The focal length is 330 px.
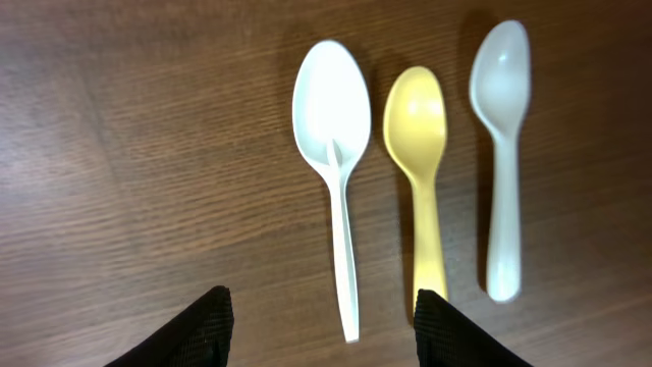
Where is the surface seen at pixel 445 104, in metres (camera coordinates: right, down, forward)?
(0.065, -0.041, 0.176)

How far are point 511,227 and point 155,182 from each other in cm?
19.4

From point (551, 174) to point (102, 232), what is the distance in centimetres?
25.1

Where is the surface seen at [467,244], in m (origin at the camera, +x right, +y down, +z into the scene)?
(0.087, 0.037, 0.198)

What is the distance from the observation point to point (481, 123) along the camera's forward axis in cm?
18.1

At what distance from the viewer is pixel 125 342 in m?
0.18

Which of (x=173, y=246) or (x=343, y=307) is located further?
(x=343, y=307)

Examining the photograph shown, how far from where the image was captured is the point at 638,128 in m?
0.20

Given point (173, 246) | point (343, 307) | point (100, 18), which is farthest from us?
point (343, 307)

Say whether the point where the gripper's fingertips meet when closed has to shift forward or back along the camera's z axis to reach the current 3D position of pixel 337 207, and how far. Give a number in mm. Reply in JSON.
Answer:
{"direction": "forward", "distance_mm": 77}

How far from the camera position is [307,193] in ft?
0.57

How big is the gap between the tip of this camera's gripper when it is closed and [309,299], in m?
0.10

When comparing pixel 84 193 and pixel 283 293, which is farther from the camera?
pixel 283 293

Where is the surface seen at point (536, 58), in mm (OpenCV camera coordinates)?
(116, -67, 177)

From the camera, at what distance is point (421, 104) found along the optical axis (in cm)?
16.1

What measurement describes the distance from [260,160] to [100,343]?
13.3 centimetres

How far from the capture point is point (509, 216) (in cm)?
18.5

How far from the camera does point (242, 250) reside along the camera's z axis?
0.582 feet

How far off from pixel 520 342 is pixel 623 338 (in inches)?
3.35

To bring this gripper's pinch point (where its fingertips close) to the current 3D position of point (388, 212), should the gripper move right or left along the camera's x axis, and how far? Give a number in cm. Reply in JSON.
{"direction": "right", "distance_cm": 3.7}

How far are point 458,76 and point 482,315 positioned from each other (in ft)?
0.49

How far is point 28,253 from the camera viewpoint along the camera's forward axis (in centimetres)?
16.1

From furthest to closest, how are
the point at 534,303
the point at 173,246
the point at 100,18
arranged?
the point at 534,303, the point at 173,246, the point at 100,18

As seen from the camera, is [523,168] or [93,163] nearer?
[93,163]

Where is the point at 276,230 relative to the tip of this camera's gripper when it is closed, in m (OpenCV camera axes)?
(-0.025, -0.009, 0.083)

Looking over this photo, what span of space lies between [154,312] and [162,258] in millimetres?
32

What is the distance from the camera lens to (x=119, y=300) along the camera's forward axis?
0.17 meters
